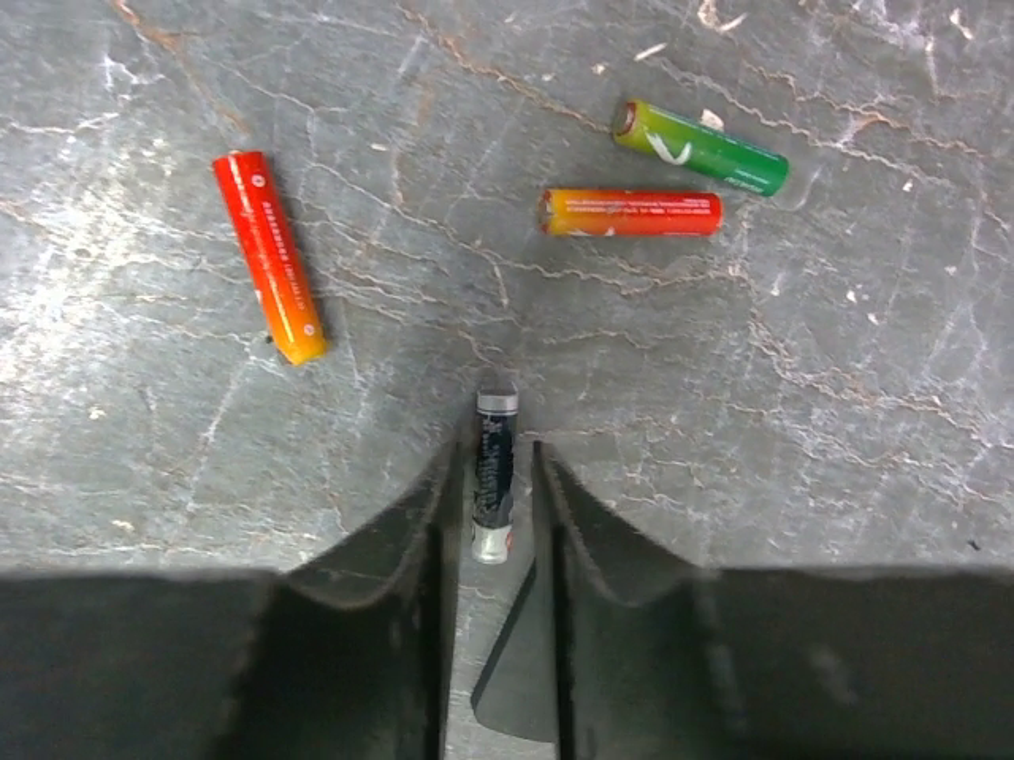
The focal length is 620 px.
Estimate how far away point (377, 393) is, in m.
0.145
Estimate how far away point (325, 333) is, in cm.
13.9
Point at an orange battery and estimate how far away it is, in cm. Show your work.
Pixel: (244, 181)
Endpoints: (236, 153), (307, 360)
Size in the image = √((307 − 236)² + (360 − 153)²) = 219 px
True size ≈ 4.3 cm
Distance from the camera = focal length × true size ÷ size in the image = 620 × 4.3 ÷ 219 = 12.2 cm
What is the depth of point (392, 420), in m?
0.148
